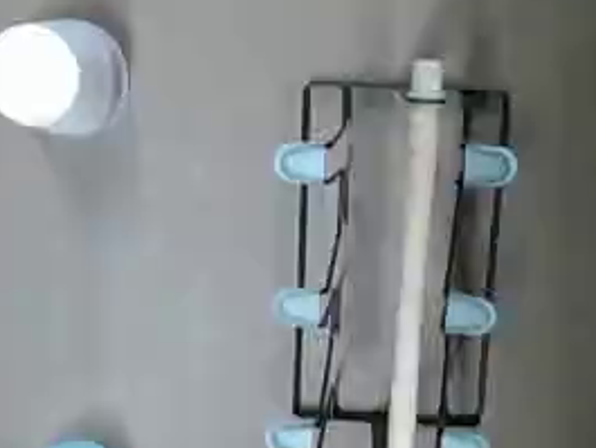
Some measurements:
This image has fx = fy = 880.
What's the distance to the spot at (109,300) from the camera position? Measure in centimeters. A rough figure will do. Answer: 61 centimeters
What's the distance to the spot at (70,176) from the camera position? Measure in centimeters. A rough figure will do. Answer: 60 centimeters
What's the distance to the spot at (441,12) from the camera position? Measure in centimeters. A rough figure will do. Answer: 57 centimeters
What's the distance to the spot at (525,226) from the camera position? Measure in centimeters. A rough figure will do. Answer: 58 centimeters
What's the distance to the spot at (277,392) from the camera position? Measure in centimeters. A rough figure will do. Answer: 61 centimeters
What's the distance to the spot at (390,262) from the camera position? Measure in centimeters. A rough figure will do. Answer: 59 centimeters
